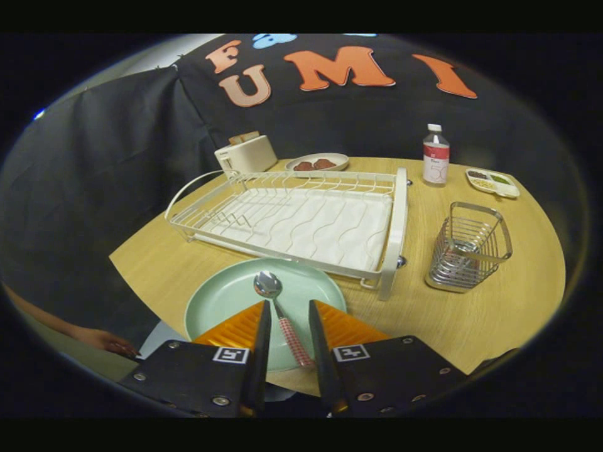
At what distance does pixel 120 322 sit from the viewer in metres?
0.71

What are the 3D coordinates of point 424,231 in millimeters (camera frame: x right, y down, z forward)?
(220, 10, 320)

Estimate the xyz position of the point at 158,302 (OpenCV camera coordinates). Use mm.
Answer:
(-267, 166, 295)

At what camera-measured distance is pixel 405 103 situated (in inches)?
18.48

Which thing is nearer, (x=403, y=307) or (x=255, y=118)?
(x=403, y=307)

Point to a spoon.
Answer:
[277, 311]

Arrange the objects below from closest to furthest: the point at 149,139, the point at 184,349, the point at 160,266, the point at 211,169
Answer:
1. the point at 184,349
2. the point at 160,266
3. the point at 149,139
4. the point at 211,169

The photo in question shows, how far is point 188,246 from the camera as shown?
1.449 feet

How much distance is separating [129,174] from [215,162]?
1.645 ft

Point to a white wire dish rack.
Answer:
[299,220]

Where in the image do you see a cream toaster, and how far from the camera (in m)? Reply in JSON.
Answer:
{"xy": [247, 154], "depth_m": 0.618}

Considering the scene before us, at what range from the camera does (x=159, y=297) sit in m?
0.31

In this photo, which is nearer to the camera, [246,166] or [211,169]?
[246,166]

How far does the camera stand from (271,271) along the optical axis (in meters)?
0.28

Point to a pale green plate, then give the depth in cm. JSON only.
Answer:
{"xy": [225, 298], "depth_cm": 25.8}

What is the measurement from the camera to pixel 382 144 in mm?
615

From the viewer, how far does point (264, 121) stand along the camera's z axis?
2.498ft

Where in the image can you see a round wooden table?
[501,314]

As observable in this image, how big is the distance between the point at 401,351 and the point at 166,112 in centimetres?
126.2

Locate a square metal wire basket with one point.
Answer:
(467, 248)

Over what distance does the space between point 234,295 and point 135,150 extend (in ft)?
3.24

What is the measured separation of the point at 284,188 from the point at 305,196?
0.10 metres

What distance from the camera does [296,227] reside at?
402mm
